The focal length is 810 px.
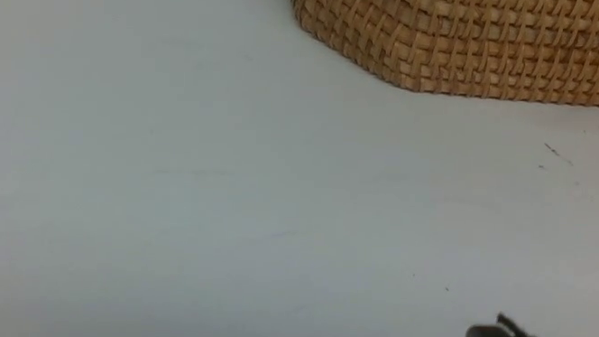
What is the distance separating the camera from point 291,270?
0.26 metres

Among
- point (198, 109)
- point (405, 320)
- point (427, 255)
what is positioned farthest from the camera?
point (198, 109)

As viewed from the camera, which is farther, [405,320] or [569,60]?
[569,60]

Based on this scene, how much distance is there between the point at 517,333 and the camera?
260 mm

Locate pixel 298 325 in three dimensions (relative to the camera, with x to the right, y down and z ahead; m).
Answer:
(0.000, 0.047, 0.245)

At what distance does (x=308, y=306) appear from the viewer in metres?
0.25

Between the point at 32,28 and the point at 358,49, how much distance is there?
0.13 metres

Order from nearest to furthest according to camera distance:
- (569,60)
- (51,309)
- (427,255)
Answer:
1. (51,309)
2. (427,255)
3. (569,60)

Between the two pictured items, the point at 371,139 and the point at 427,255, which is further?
the point at 371,139

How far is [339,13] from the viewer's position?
333 mm

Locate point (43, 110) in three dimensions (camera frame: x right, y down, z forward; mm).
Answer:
(-91, -21, 287)

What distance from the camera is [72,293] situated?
0.24 m

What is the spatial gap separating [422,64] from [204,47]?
0.09 meters

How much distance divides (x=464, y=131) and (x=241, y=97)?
9.0 centimetres

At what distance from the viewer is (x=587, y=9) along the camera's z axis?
314 mm

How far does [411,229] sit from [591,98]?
0.12 metres

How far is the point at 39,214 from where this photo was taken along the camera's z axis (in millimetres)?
254

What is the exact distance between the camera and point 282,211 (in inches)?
10.86

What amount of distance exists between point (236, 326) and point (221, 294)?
12mm

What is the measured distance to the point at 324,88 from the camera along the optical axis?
32.8cm

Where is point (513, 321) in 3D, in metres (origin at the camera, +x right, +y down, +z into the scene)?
(0.069, 0.049, 0.263)
